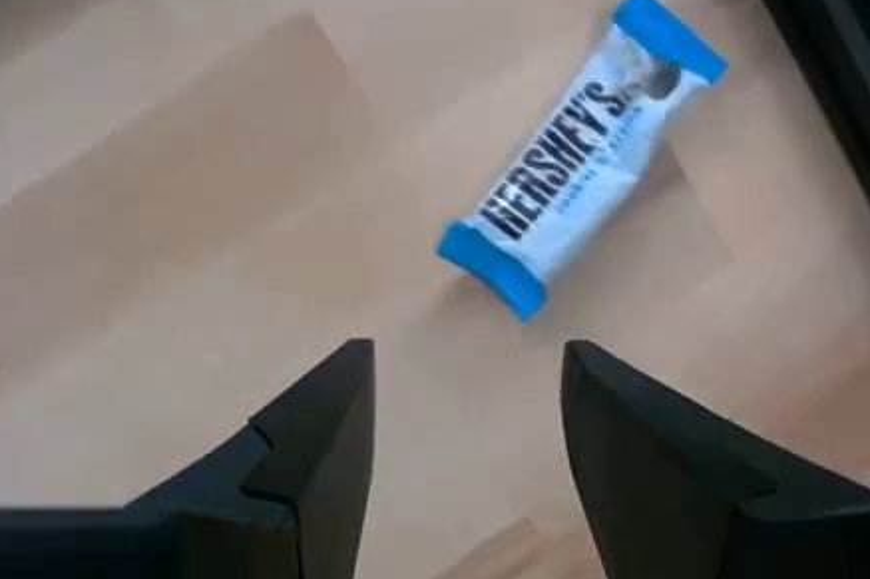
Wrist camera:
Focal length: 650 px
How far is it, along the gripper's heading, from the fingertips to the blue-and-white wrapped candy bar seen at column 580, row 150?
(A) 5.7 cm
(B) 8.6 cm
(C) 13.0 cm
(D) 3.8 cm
(B) 8.6 cm
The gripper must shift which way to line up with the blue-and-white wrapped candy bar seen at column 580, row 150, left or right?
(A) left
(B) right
(B) right
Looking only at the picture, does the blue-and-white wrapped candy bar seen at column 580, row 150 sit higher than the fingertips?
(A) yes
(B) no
(A) yes
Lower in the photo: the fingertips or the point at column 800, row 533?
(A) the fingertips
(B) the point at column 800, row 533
(B) the point at column 800, row 533
